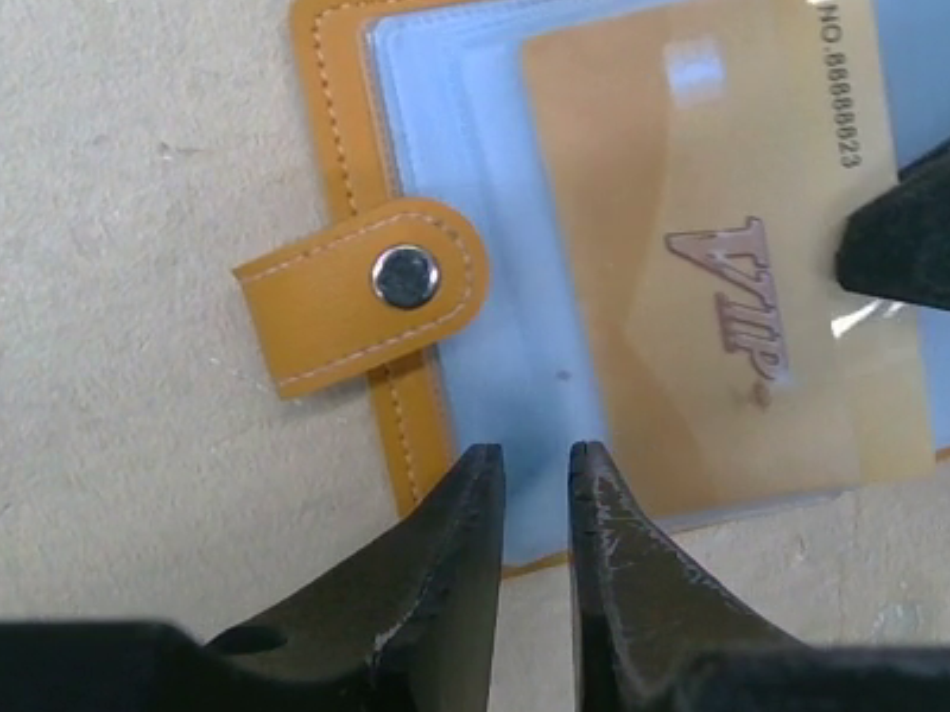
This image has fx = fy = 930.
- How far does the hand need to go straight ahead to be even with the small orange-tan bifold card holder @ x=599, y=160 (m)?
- I'd say 0.036 meters.
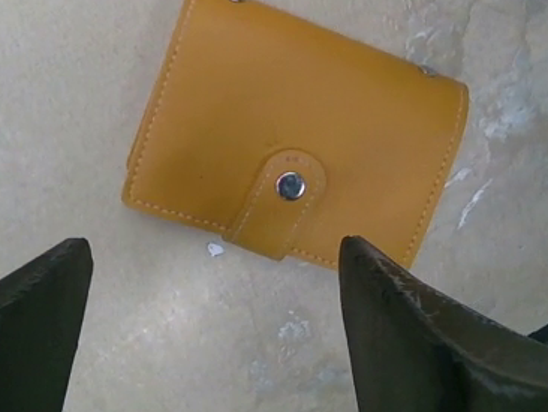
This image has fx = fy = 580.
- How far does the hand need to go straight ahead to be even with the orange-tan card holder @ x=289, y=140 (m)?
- I'd say 0.053 meters.
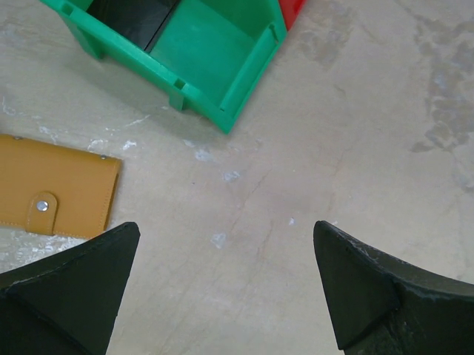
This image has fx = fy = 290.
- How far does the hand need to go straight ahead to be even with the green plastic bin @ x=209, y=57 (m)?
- I'd say 0.213 meters.
